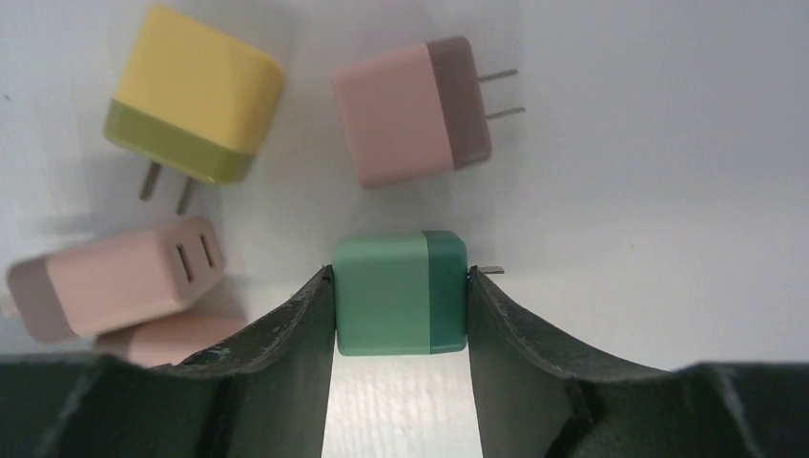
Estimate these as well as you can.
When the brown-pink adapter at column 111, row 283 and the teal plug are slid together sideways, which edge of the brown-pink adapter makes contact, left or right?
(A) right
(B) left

(A) right

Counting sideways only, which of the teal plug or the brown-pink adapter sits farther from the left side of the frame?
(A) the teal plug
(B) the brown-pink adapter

(A) the teal plug

